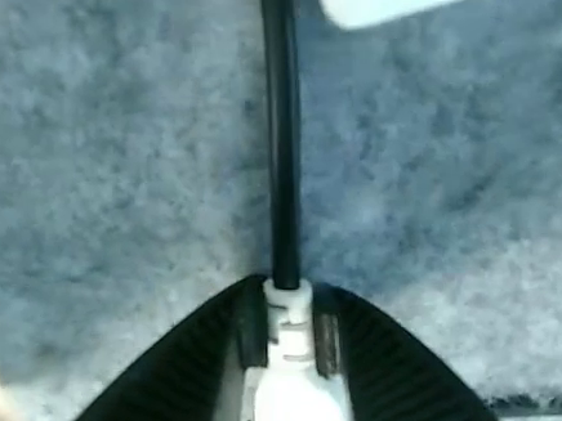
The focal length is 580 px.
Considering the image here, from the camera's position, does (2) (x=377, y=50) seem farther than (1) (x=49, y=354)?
No

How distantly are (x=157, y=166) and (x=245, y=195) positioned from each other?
0.057 ft

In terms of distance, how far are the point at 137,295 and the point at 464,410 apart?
7.3cm

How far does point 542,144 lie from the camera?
106mm

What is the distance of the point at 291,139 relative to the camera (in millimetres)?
105

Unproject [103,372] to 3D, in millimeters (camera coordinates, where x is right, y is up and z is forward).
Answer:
(-41, -38, 142)

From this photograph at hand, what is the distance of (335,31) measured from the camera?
98mm

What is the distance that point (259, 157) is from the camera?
112mm

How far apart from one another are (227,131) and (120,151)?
0.02 metres

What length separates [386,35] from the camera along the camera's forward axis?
9.7 cm

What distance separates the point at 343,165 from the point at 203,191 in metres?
0.03

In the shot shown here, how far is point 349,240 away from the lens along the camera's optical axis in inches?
4.62

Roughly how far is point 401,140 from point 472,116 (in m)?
0.01

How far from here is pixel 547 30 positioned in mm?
95

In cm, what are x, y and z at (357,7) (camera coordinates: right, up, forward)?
(1.2, 3.1, 8.7)

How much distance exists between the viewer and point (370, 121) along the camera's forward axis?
10.5 cm

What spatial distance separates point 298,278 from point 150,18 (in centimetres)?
5.5

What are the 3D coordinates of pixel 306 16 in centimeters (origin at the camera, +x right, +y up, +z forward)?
(0.4, 3.3, 9.7)

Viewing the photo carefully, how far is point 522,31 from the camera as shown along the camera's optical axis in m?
0.10

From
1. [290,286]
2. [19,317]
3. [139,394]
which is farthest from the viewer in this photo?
[19,317]

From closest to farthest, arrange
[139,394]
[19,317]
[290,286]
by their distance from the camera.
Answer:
[139,394], [290,286], [19,317]

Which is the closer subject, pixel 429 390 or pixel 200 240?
pixel 429 390
